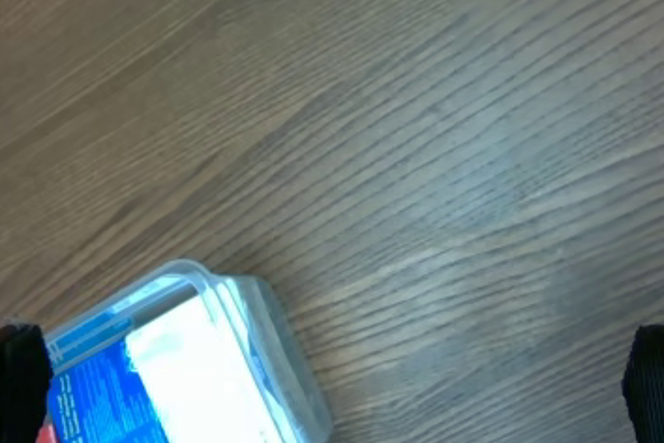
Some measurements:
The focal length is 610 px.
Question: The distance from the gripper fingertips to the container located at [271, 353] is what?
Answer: ~0.277m.

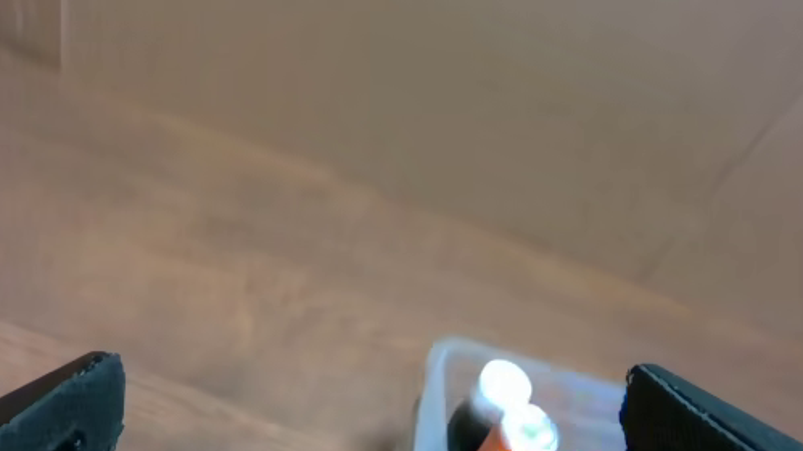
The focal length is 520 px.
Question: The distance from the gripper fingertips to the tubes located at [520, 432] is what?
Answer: ~0.178m.

